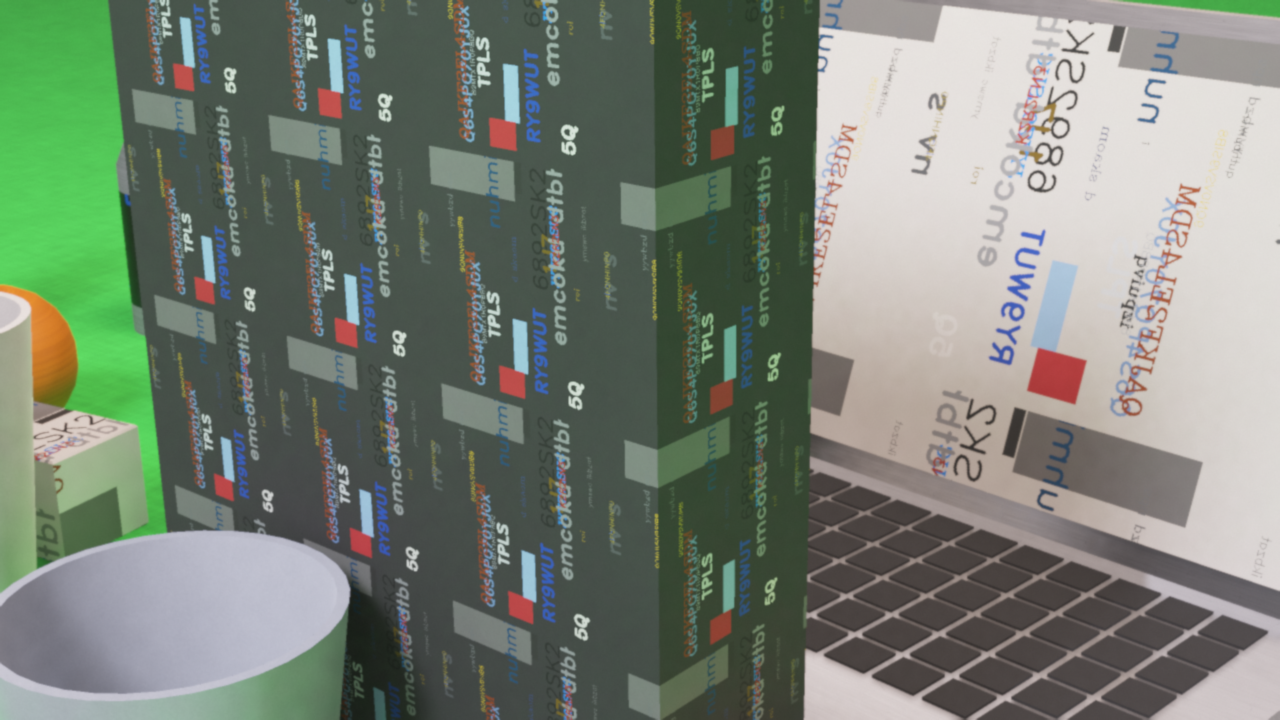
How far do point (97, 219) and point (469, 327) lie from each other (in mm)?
800

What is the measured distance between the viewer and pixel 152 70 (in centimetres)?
44.3

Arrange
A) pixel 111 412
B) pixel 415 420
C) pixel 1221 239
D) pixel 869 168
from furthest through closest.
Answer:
pixel 111 412, pixel 869 168, pixel 1221 239, pixel 415 420

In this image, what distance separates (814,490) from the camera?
674mm

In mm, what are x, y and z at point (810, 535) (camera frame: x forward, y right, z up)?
(636, 62, -63)

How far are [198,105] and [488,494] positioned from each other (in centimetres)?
12.4

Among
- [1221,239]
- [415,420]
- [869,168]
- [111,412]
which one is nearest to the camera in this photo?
[415,420]

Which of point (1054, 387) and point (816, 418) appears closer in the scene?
point (1054, 387)

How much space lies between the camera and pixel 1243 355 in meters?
0.59

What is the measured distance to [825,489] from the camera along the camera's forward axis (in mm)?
674

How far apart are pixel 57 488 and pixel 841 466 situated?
297mm

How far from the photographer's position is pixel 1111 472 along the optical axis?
618mm

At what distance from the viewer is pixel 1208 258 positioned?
1.971ft

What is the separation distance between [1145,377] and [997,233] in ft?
0.27

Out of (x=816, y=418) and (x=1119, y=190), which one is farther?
(x=816, y=418)

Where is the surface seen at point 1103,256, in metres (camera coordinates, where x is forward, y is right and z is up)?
(0.628, 0.165, 0.037)

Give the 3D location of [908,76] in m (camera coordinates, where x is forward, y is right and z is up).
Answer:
(0.693, 0.106, 0.112)

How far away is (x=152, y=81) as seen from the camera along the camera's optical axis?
0.44 metres

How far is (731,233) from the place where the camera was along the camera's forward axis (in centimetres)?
36.6

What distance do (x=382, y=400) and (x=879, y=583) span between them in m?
0.24

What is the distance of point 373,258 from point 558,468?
0.223ft

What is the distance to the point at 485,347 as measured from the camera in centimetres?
38.8

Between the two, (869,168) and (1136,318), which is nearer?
(1136,318)
